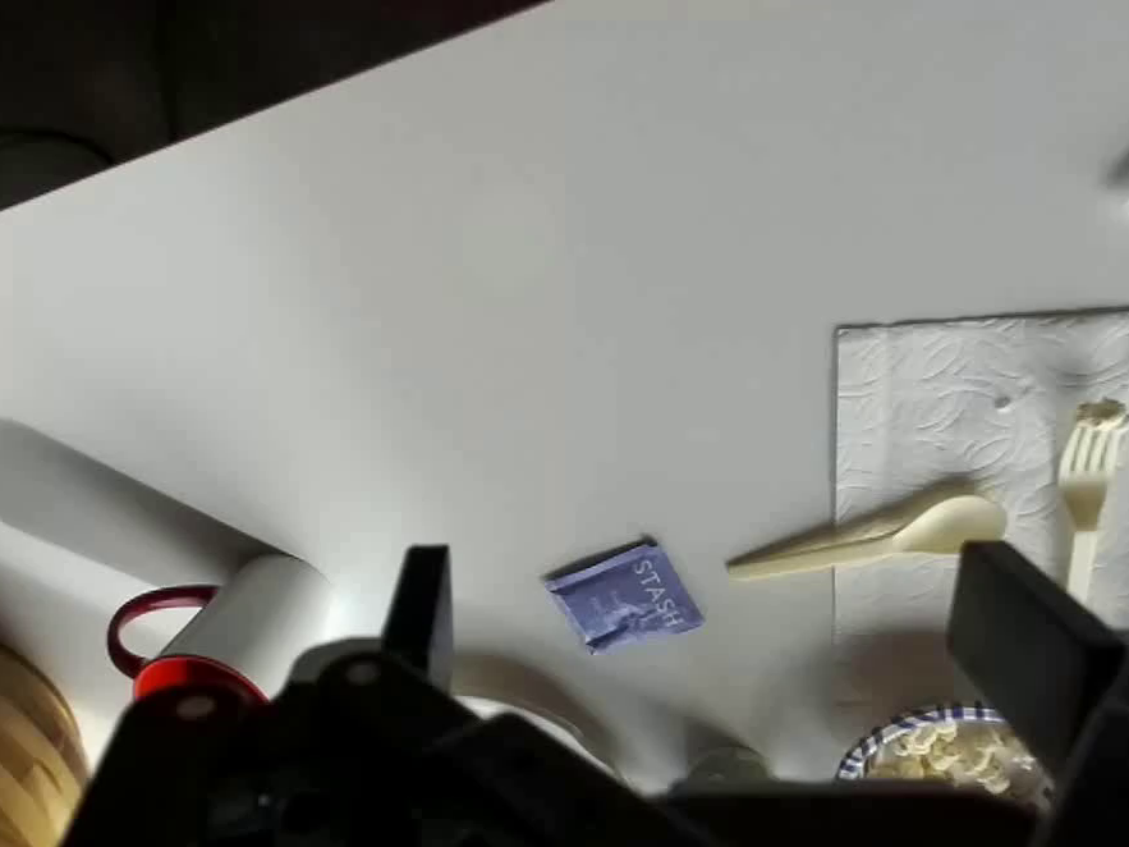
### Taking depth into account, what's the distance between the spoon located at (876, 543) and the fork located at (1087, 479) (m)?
Just about 0.103 meters.

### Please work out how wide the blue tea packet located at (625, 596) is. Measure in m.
Close to 0.075 meters.

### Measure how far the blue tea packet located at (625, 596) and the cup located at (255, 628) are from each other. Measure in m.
It's about 0.216 meters.

